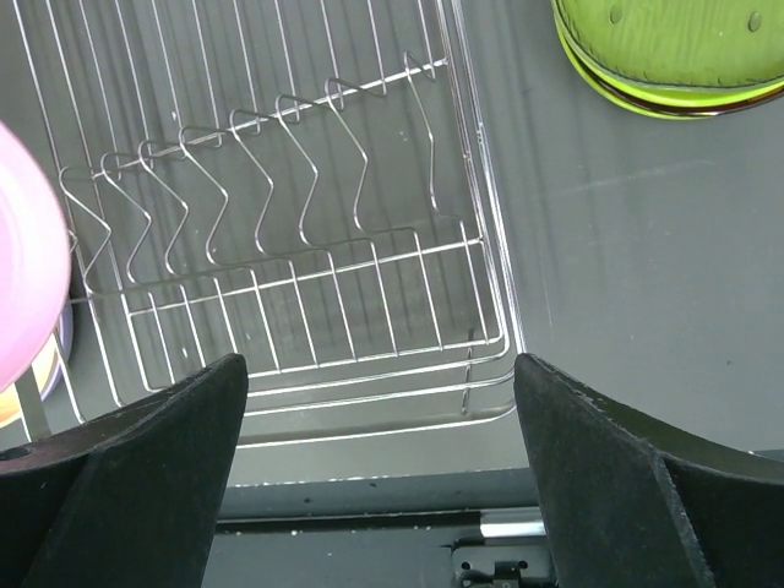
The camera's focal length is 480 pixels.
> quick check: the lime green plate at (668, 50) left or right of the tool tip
right
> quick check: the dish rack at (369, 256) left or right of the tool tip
left
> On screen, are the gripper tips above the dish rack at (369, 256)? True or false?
false
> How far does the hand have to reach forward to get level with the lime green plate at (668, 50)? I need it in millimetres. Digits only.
171
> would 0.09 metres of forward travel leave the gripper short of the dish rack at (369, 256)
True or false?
true
